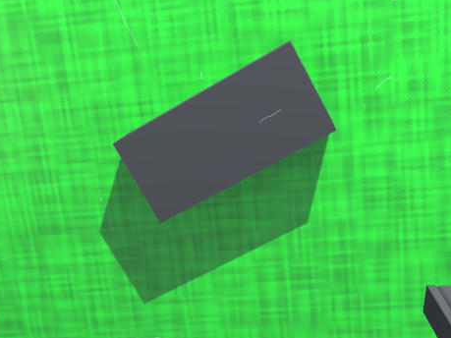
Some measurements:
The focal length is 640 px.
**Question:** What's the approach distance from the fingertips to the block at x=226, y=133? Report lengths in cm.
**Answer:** about 20.0 centimeters

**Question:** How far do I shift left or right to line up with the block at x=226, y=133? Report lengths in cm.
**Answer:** right: 1.2 centimeters

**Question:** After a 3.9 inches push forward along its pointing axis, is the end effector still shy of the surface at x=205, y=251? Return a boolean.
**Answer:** true

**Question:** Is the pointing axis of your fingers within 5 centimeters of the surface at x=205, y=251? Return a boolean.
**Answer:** false

